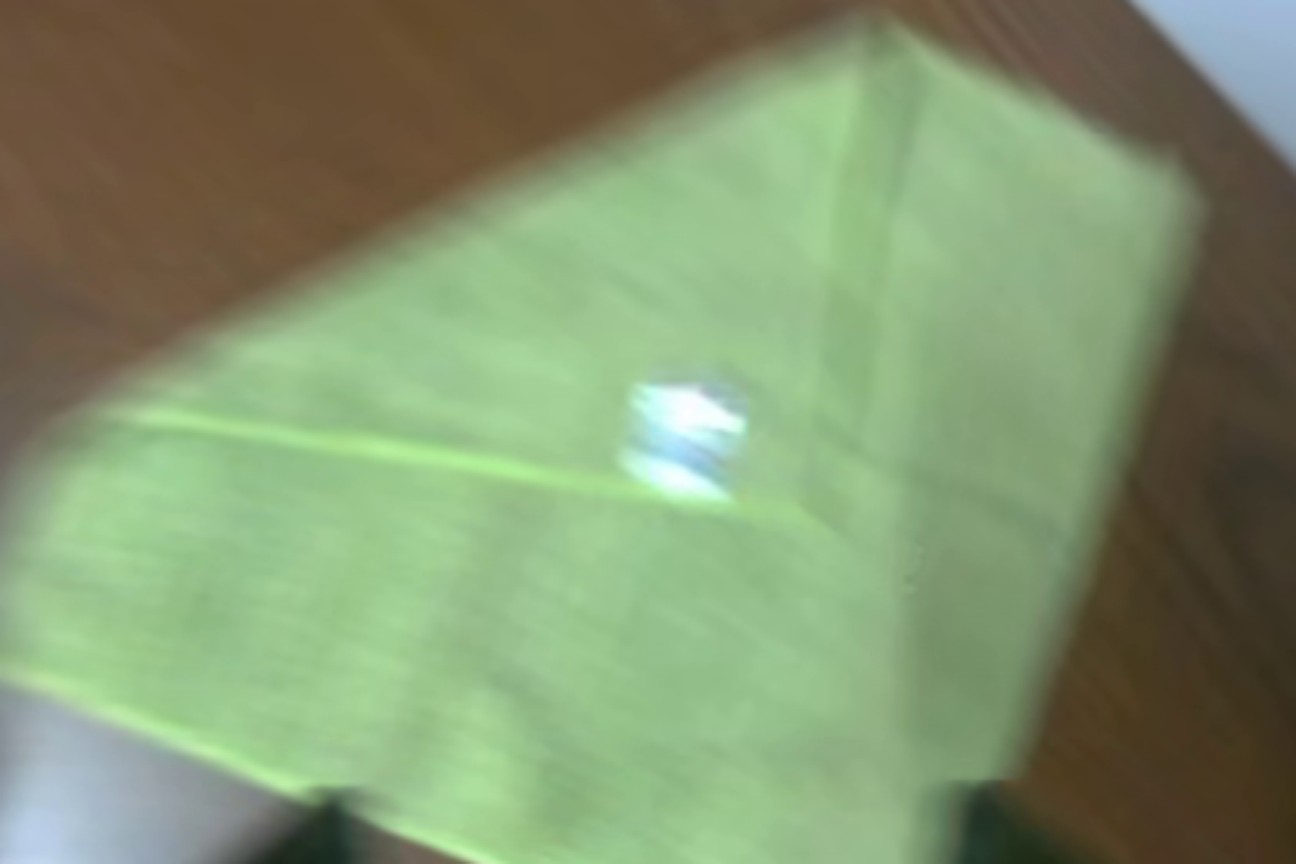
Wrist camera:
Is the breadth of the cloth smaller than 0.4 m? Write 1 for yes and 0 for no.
1

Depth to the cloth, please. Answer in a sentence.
It's 0.305 m away.

